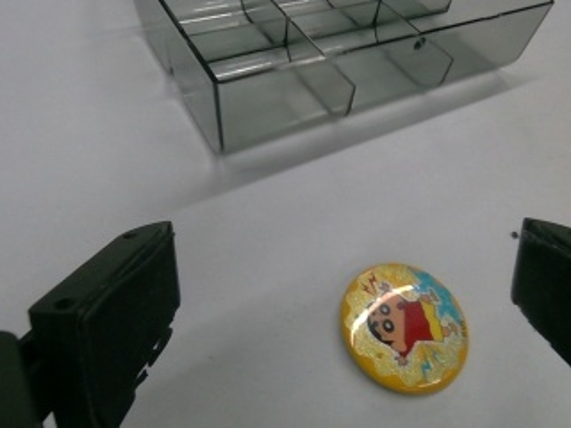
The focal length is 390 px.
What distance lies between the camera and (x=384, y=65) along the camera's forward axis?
6.31 inches

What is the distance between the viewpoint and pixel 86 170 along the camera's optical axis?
0.163 m

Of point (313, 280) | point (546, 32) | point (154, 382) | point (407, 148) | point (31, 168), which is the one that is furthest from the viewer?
point (546, 32)

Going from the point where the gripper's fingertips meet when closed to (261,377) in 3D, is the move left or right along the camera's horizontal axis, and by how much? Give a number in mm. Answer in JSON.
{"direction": "left", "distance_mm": 23}

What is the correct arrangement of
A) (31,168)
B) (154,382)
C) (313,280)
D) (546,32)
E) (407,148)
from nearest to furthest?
(154,382) < (313,280) < (31,168) < (407,148) < (546,32)

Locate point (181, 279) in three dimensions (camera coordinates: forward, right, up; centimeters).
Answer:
(13.8, -3.6, -2.3)

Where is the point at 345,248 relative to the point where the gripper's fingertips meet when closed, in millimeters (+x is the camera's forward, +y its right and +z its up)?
(36, 8, -6)

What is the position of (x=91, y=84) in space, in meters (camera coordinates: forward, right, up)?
(0.194, -0.095, 0.063)

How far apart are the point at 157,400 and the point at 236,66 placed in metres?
0.151

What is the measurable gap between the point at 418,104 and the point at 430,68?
2.6 cm

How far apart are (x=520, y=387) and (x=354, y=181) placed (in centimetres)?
9.7

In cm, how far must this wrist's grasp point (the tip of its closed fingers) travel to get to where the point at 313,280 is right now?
3.3

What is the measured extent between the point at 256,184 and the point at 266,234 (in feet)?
0.082

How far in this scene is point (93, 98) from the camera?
0.188 meters

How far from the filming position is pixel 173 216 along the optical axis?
0.501 ft

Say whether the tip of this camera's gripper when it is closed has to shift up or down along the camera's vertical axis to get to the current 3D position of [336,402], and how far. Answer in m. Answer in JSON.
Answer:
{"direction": "down", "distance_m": 0.050}

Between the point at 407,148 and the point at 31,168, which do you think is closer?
the point at 31,168

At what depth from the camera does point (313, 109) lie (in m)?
0.162

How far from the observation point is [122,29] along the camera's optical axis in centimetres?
22.3

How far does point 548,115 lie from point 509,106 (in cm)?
2.2

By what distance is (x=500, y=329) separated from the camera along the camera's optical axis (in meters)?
0.133

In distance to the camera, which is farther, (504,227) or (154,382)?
(504,227)

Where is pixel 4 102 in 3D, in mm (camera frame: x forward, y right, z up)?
(183, -128, 51)

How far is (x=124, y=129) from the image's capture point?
0.583 feet

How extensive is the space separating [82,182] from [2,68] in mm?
90

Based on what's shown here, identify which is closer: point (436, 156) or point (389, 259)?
point (389, 259)

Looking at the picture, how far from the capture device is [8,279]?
0.134 m
